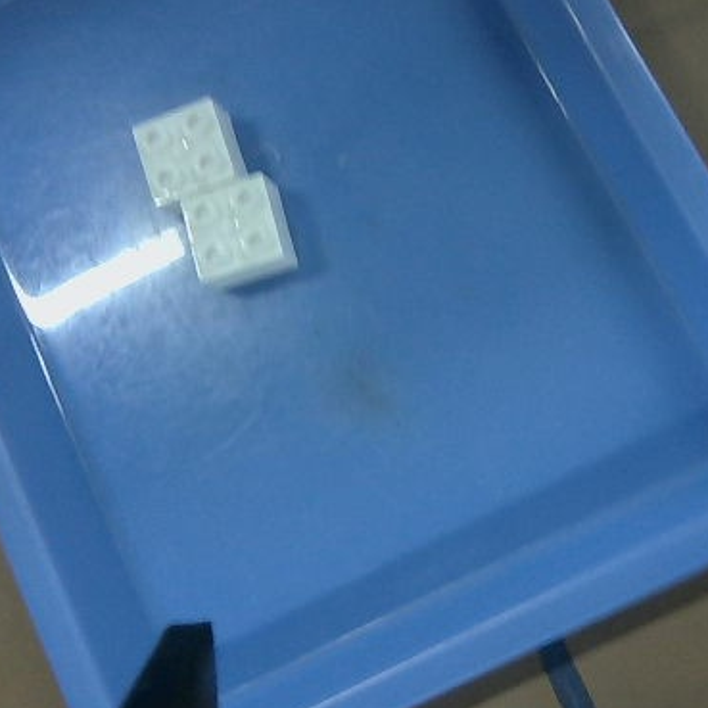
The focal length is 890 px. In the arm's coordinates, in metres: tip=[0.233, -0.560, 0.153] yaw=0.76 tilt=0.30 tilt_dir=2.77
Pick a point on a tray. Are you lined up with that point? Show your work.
Tray: pixel (530, 394)
Where the gripper would land: (511, 555)
Gap right in the image ≈ 0.009 m
Gap up in the image ≈ 0.054 m
Image right, in the arm's axes = (cos(yaw), sin(yaw)) = (cos(0.76), sin(0.76)) = (0.725, 0.689)
Image up, in the arm's axes = (-sin(yaw), cos(yaw)) = (-0.689, 0.725)
Move = gap right · image right + gap up · image up = 0.009 · (0.725, 0.689) + 0.054 · (-0.689, 0.725) = (-0.031, 0.045) m
New position = tip + move = (0.233, -0.560) + (-0.031, 0.045) = (0.202, -0.515) m
Distance to move = √((-0.031)² + 0.045²) = 0.055 m
Lined up (within 0.02 m)? 0.055 ≥ 0.02, so no
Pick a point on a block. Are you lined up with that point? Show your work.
Block: pixel (235, 221)
Where the gripper would land: (511, 555)
Gap right in the image ≈ -0.093 m
Gap up in the image ≈ 0.117 m
Image right, in the arm's axes = (cos(yaw), sin(yaw)) = (cos(0.76), sin(0.76)) = (0.725, 0.689)
Image up, in the arm's axes = (-sin(yaw), cos(yaw)) = (-0.689, 0.725)
Move = gap right · image right + gap up · image up = -0.093 · (0.725, 0.689) + 0.117 · (-0.689, 0.725) = (-0.148, 0.021) m
New position = tip + move = (0.233, -0.560) + (-0.148, 0.021) = (0.085, -0.539) m
Distance to move = √((-0.148)² + 0.021²) = 0.149 m
Lined up (within 0.02 m)? 0.149 ≥ 0.02, so no
